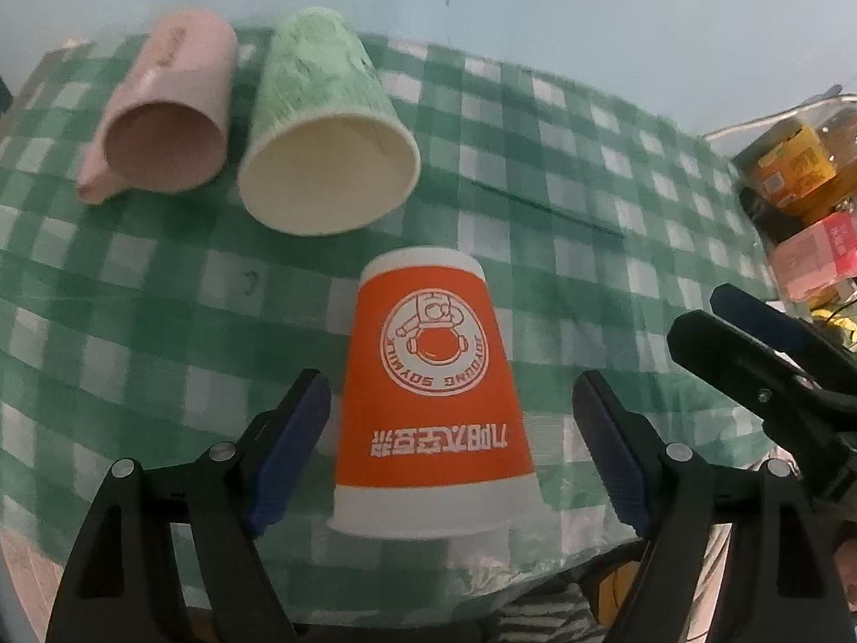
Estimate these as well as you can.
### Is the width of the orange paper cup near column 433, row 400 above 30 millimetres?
yep

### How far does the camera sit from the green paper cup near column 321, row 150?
18.4 centimetres

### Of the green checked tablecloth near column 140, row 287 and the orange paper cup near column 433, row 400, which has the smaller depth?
the orange paper cup

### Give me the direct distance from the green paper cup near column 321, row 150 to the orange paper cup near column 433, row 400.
13.8 centimetres

